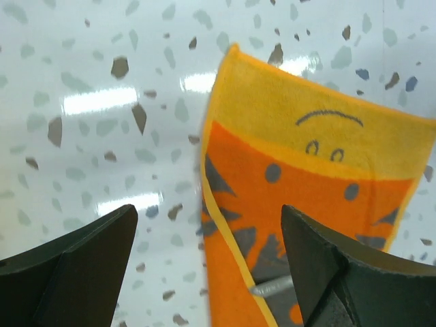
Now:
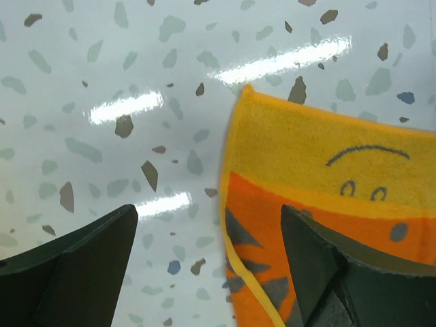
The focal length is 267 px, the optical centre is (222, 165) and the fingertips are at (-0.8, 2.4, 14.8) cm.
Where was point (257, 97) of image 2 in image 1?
[242, 57]
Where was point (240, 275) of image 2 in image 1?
[213, 219]
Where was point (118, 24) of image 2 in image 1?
out of view
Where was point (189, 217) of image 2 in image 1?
[171, 161]
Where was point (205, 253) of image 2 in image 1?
[183, 199]
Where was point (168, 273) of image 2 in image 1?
[146, 217]
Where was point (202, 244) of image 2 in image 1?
[181, 190]
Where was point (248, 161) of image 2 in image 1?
[230, 113]
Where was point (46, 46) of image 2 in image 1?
out of view
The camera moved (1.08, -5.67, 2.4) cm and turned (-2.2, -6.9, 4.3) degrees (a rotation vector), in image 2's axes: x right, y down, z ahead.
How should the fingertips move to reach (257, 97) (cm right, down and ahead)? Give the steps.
In image 1: (242, 57)
Lens distortion: small
With the camera's turn undone = (242, 57) rotated by (2.2, 6.9, -4.3) degrees = (266, 41)
Disparity in y = 41 - 97 = -56 px
Pixels from centre = 41 - 165 = -124 px
Depth = (focal length × move down - pixels from centre × move ahead) / disparity = (267 × (-5.67) - (-124) × 2.4) / (-56) = (-1513.89 - (-297.6)) / (-56) = -1216.29 / (-56) = 21.7 cm
Right of the camera = (x - centre x) × depth / focal length = (257 - 222) × 21.7 / 267 = 2.8 cm
Down from the camera = (y - centre y) × depth / focal length = (97 - 165) × 21.7 / 267 = -5.5 cm
From the fingertips = (right, down, depth) - fingertips = (2.8, -5.5, 21.7) - (-0.8, 2.4, 14.8) = (3.6, -7.9, 6.9) cm
Is that point where the fingertips would close? no
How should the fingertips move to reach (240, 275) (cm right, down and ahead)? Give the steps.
In image 1: (213, 219)
Lens distortion: small
With the camera's turn undone = (213, 219) rotated by (2.2, 6.9, -4.3) degrees = (249, 208)
Disparity in y = 208 - 275 = -67 px
Pixels from centre = 208 - 165 = 43 px
Depth = (focal length × move down - pixels from centre × move ahead) / disparity = (267 × (-5.67) - 43 × 2.4) / (-67) = (-1513.89 - 103.2) / (-67) = -1617.09 / (-67) = 24.1 cm
Right of the camera = (x - centre x) × depth / focal length = (240 - 222) × 24.1 / 267 = 1.6 cm
Down from the camera = (y - centre y) × depth / focal length = (275 - 165) × 24.1 / 267 = 9.9 cm
From the fingertips = (right, down, depth) - fingertips = (1.6, 9.9, 24.1) - (-0.8, 2.4, 14.8) = (2.4, 7.5, 9.3) cm
Is that point where the fingertips would close? no
